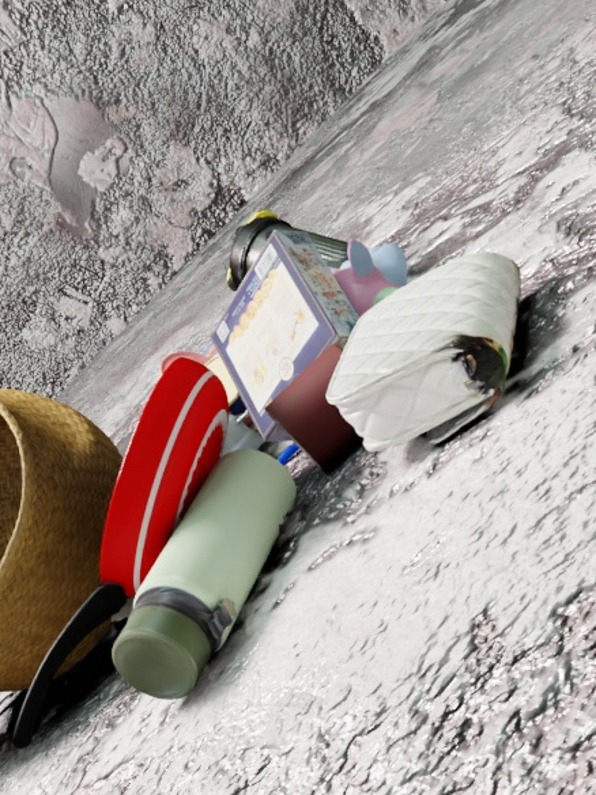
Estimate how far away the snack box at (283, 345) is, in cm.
117.5
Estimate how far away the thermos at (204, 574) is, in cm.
96.6
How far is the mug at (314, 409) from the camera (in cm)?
108.8
